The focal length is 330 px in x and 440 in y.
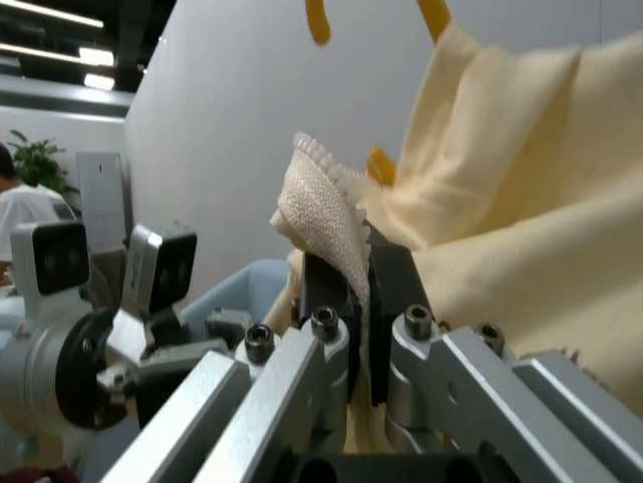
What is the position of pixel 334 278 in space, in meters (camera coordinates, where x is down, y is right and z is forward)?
(0.009, 0.005, 0.112)

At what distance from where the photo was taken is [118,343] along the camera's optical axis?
20.3cm

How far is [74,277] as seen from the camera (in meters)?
0.243

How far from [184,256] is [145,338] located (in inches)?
1.88

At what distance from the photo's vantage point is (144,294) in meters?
0.212

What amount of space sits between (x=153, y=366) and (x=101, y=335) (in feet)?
0.192

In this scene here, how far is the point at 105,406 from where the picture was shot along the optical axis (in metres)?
0.212

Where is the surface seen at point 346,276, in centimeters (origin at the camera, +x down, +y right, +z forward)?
(0.9, 0.9, 10.9)

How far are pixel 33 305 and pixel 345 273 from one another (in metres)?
0.234

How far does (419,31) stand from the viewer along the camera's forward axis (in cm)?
73.3

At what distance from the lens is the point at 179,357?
195 mm

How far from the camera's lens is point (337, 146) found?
3.144 ft

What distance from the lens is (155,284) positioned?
0.693 feet

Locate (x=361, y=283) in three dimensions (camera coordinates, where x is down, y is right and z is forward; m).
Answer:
(0.010, 0.014, 0.108)

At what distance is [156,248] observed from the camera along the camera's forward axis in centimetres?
20.6
